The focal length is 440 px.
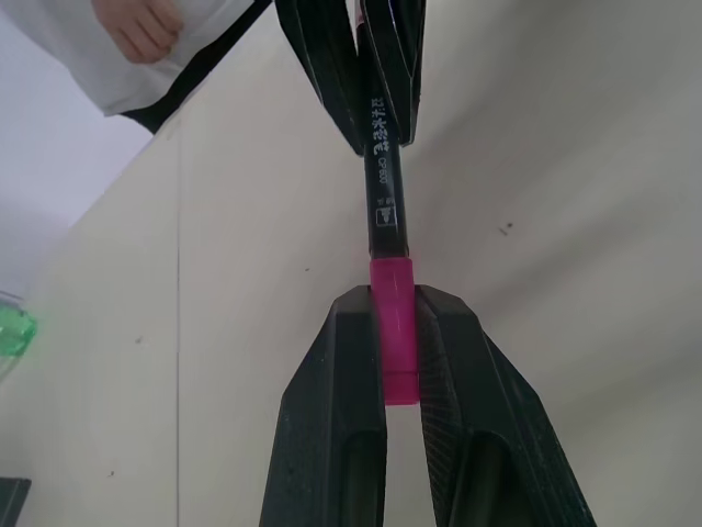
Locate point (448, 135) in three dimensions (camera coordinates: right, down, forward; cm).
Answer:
(4.6, -6.2, 20.6)

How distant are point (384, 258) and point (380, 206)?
1.5 centimetres

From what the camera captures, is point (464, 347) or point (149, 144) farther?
point (149, 144)

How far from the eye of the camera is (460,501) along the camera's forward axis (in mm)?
63

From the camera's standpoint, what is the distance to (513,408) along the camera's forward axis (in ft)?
0.207

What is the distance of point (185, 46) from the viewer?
0.576 m

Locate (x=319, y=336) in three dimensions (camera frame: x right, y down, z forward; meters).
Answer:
(-0.006, 0.013, 0.079)

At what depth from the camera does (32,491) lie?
1.127ft

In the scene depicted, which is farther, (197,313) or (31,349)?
(31,349)

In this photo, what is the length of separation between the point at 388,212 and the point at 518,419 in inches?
2.28

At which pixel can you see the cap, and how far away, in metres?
[391, 329], 0.092 metres

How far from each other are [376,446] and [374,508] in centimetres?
1.1

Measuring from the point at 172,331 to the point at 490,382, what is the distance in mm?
285

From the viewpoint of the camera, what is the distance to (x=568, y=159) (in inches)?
6.33

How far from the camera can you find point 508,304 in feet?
0.497

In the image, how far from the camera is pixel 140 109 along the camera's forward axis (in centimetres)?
65.7

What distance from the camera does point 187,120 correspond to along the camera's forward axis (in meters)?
0.535
